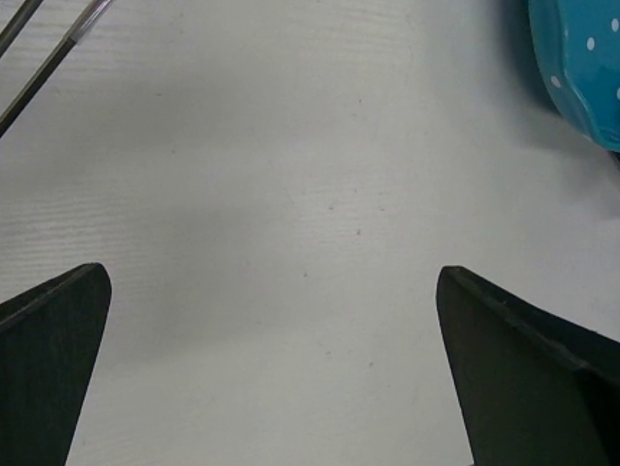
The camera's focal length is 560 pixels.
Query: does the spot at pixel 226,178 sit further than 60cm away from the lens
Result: No.
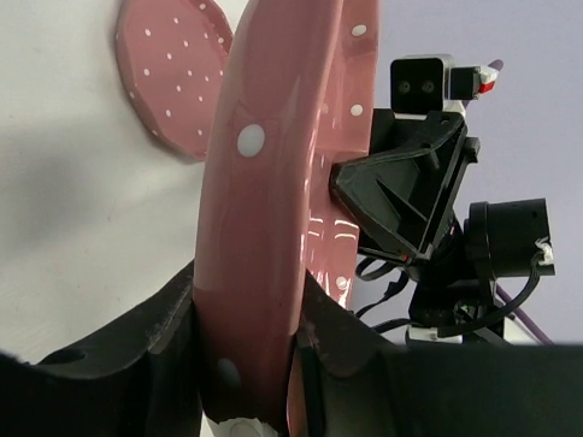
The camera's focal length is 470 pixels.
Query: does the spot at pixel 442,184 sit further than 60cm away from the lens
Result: No.
